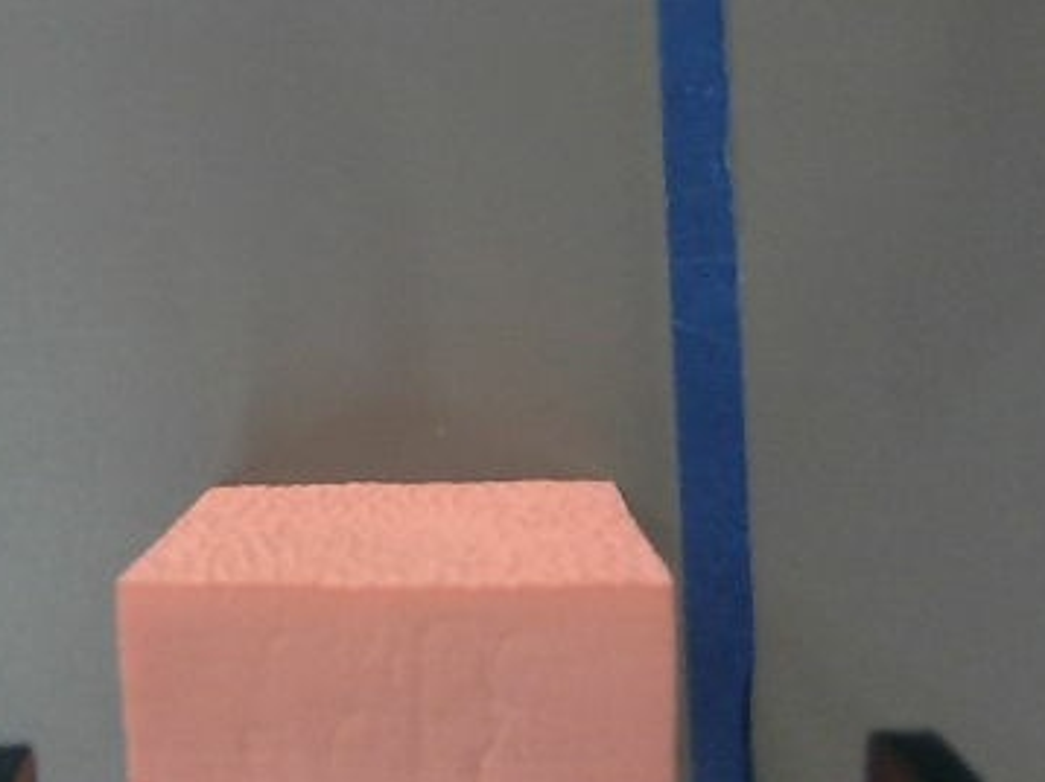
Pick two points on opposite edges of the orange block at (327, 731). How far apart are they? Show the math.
Real size: about 5.7 cm
Endpoints: (131, 733), (673, 728)
Apparent size = sqrt((673 - 131)^2 + (733 - 728)^2) = 542 px
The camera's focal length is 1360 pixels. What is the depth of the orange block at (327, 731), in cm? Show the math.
Depth = focal length * real size / apparent size = 1360 * 5.7 / 542 = 14.3 cm
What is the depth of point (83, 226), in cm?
20.2
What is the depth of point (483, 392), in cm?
19.9
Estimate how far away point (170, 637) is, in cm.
14.3
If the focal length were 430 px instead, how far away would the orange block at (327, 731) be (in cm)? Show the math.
Depth = focal length * real size / apparent size = 430 * 5.7 / 542 = 4.5 cm
